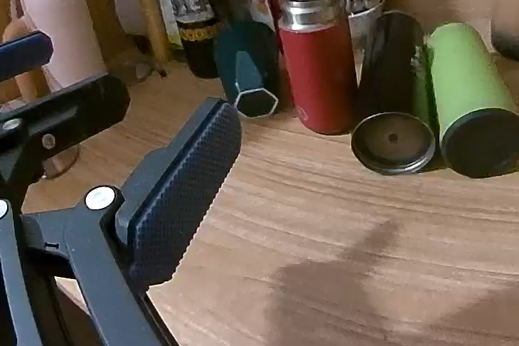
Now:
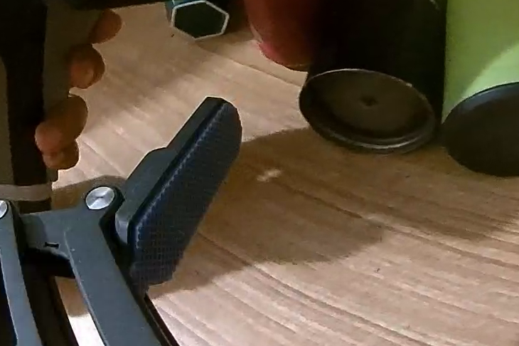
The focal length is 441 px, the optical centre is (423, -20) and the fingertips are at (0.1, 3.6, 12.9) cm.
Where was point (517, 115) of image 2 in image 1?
[489, 129]
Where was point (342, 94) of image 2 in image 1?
[376, 135]
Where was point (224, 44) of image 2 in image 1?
[275, 121]
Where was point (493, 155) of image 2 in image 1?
[476, 160]
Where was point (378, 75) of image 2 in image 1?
[398, 114]
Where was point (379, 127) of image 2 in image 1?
[401, 157]
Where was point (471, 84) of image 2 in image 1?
[459, 114]
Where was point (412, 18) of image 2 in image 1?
[413, 88]
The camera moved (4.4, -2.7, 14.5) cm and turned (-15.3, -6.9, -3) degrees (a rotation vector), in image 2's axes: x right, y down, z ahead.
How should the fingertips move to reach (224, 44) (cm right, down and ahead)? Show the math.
Match in image 1: (275, 121)
Lens distortion: noticeable, but triangulation still works here
Without the rotation = (275, 121) rotated by (15.3, 6.9, 3) degrees = (334, -10)
Disparity in x = 334 - 224 = 110 px
Pixels from centre = 334 - 423 = -89 px
Depth = (focal length · move right - pixels from centre · move ahead) / disparity = (441 · 4.4 - (-89) · 14.5) / 110 = (1940.4 - (-1290.5)) / 110 = 3230.9 / 110 = 29.4 cm
Right of the camera ≈ -14.5 cm
Down from the camera ≈ 4.6 cm
From the fingertips = (right, down, depth) - fingertips = (-14.5, 4.6, 29.4) - (0.1, 3.6, 12.9) = (-14.6, 1.0, 16.5) cm
Would the fingertips close on that exact spot? no
